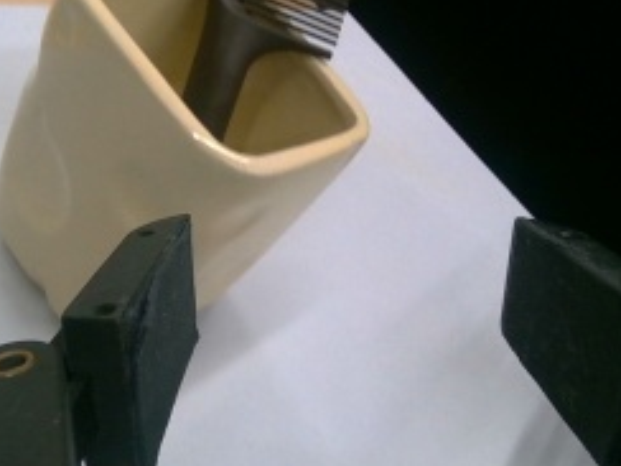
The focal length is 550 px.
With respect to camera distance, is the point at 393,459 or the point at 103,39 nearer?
the point at 103,39

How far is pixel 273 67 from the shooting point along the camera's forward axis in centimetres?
20.4

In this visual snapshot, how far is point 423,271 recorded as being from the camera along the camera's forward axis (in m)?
0.370

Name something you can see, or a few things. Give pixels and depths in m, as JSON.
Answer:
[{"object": "comb", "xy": [278, 8], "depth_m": 0.191}, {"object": "cup", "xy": [164, 156], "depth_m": 0.142}]

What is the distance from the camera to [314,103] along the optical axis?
7.91 inches

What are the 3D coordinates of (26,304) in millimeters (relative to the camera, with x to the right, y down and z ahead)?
(-106, 27, 202)

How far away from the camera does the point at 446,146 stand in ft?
1.677

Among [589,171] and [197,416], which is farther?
[589,171]

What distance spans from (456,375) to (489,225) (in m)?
0.175

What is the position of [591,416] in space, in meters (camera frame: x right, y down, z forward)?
(0.042, 0.028, 0.083)

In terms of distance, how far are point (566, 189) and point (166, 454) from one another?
1.108 m

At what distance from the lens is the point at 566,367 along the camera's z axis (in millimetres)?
89

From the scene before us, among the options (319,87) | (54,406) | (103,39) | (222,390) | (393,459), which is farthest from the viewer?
(393,459)

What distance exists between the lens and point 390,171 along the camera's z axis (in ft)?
1.391

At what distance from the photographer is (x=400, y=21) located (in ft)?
4.078

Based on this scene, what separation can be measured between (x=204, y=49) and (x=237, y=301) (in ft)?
0.393

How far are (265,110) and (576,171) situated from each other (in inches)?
41.53

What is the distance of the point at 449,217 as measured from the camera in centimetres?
43.2
